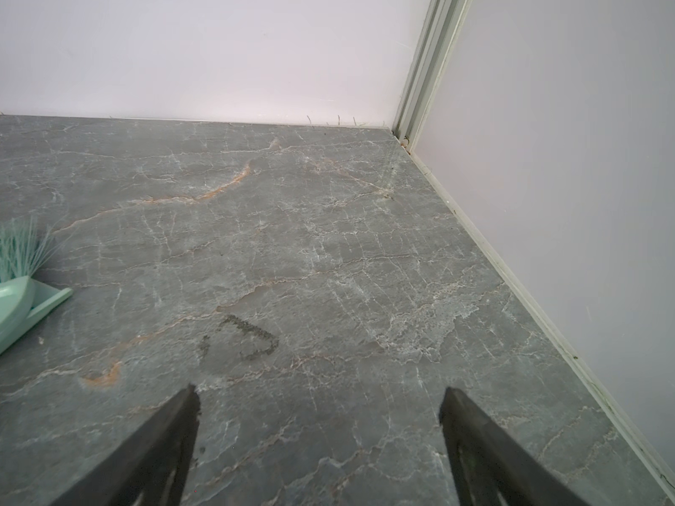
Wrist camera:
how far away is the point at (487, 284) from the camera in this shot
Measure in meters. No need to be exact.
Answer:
0.26 meters
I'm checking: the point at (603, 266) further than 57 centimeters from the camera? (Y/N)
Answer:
N
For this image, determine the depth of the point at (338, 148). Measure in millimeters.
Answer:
374 millimeters
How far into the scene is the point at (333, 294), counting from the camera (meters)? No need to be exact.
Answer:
0.22 meters
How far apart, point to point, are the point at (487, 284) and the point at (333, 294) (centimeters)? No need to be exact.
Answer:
14 centimeters
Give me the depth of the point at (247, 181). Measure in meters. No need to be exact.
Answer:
0.29 meters
